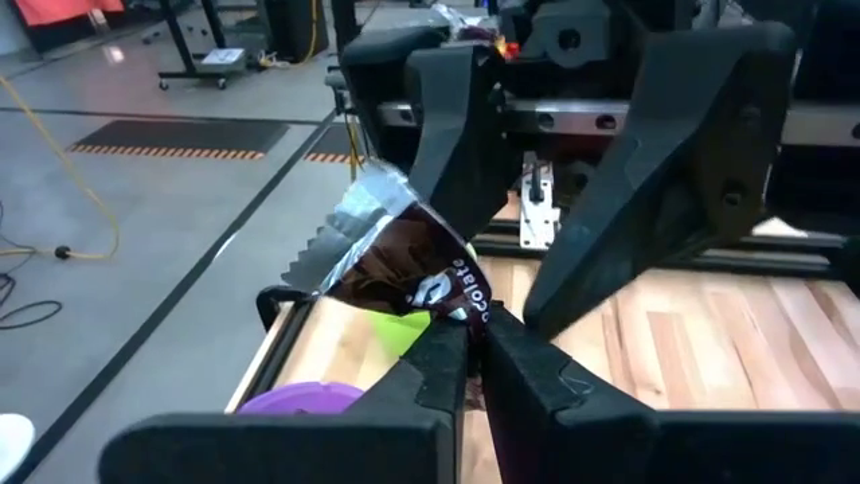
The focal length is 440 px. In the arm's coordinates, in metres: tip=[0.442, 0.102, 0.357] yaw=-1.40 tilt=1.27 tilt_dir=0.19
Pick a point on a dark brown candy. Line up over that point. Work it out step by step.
Dark brown candy: at (402, 262)
Where the gripper would land: (474, 322)
Offset right in the picture ≈ -0.015 m
Offset up in the picture ≈ -0.008 m (measured in the arm's xy plane; from this camera angle, the point appears above the landing spot)
Picture right, in the arm's axes = (cos(yaw), sin(yaw)) = (cos(-1.40), sin(-1.40)) = (0.170, -0.985)
Picture up, in the arm's axes = (-sin(yaw), cos(yaw)) = (0.985, 0.170)
Move = offset right × picture right + offset up × picture up = -0.015 × (0.170, -0.985) + (-0.008) × (0.985, 0.170) = (-0.010, 0.013) m
Target = tip + move = (0.442, 0.102) + (-0.010, 0.013) = (0.432, 0.115) m
Distance to move = √((-0.010)² + 0.013²) = 0.016 m
Lined up already (within 0.02 m)? 0.016 < 0.02, so yes
